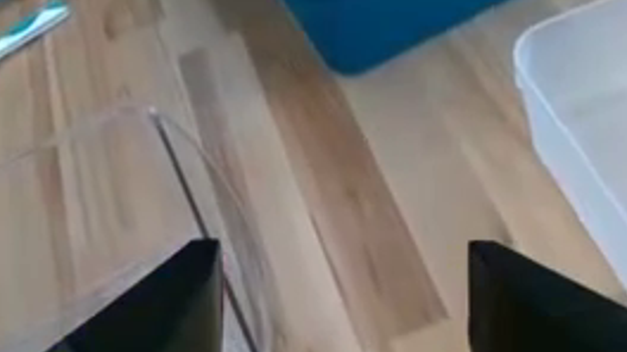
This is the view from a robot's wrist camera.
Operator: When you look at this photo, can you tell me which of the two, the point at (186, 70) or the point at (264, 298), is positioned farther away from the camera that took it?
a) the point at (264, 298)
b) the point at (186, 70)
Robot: b) the point at (186, 70)
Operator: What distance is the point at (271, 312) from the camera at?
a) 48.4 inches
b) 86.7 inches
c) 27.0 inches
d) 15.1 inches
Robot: d) 15.1 inches
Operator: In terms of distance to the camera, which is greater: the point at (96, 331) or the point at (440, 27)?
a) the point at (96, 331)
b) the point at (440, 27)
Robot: b) the point at (440, 27)
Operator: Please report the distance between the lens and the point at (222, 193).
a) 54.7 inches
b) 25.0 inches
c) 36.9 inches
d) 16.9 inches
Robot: d) 16.9 inches
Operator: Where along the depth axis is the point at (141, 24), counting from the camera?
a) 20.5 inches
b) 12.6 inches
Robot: a) 20.5 inches
